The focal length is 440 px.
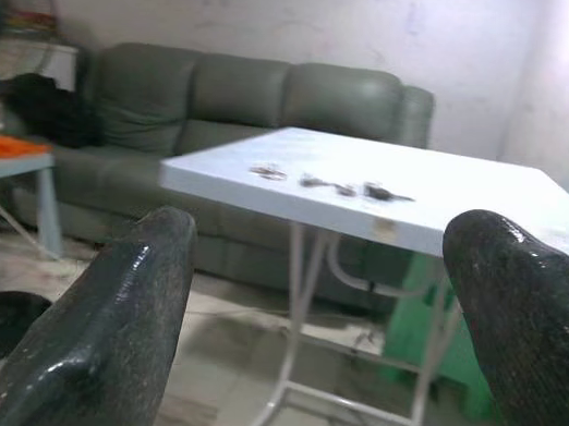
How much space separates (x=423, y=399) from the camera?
1028 mm

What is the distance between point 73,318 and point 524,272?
0.070 m

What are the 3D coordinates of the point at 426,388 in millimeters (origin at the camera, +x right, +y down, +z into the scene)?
(328, 404, 1031)

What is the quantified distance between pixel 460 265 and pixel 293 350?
106.4 centimetres

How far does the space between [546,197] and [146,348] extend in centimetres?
100.5

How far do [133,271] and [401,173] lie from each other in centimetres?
90.9

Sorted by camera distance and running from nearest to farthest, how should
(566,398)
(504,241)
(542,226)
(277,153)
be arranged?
(566,398) → (504,241) → (542,226) → (277,153)

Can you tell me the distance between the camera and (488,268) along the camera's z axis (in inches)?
3.26

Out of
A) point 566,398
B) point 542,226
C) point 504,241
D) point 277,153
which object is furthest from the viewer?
point 277,153

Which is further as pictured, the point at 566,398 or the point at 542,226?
the point at 542,226

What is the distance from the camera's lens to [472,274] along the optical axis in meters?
0.089

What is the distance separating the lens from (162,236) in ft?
0.272

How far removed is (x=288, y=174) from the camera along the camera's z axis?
81.1 centimetres

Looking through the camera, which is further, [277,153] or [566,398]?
[277,153]

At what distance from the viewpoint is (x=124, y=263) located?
0.072 meters

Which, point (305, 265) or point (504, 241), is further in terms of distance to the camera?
point (305, 265)

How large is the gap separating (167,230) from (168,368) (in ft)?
0.085

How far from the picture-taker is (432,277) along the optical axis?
3.513 feet

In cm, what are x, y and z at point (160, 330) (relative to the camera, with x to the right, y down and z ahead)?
(-2.1, 2.0, 7.7)

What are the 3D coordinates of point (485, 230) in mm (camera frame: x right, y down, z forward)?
(41, 3, 90)

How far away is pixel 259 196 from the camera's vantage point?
0.712m

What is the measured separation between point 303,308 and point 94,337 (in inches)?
42.30

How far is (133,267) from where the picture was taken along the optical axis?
7.1 cm
